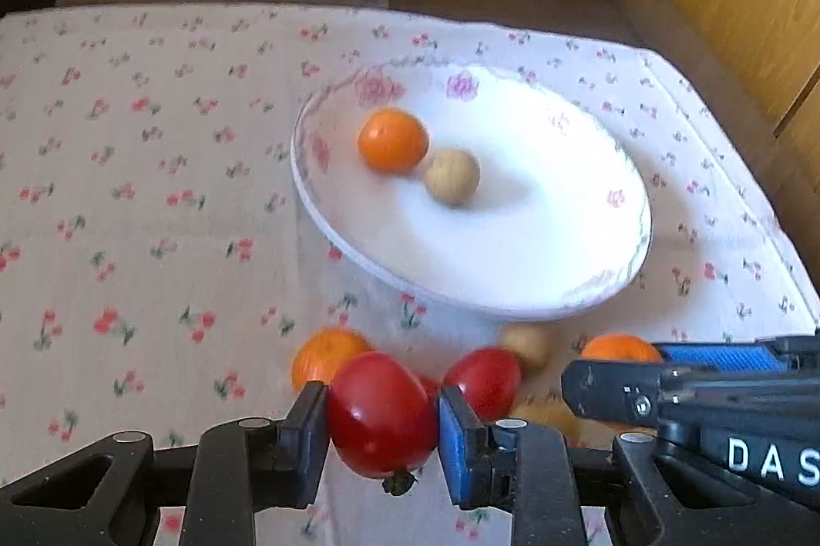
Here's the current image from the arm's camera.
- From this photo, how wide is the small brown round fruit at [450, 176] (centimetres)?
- Close to 3cm.
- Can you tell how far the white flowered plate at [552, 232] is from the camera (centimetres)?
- Approximately 30cm.
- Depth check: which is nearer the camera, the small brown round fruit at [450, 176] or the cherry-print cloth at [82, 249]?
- That would be the cherry-print cloth.
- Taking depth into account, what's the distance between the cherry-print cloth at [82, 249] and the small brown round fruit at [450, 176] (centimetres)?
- About 18cm, straight-line.
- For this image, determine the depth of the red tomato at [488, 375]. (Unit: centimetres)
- It's 22cm away.
